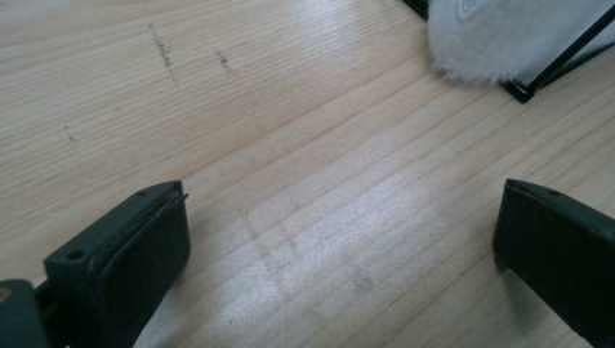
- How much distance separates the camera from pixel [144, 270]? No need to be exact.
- About 0.07 metres
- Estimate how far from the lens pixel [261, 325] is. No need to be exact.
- About 0.09 metres
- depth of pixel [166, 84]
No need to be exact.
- About 0.13 metres
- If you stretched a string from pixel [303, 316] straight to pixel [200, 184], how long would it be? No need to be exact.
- About 0.06 metres
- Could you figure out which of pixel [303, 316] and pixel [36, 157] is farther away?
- Pixel [36, 157]
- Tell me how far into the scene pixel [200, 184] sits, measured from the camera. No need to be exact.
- About 0.11 metres
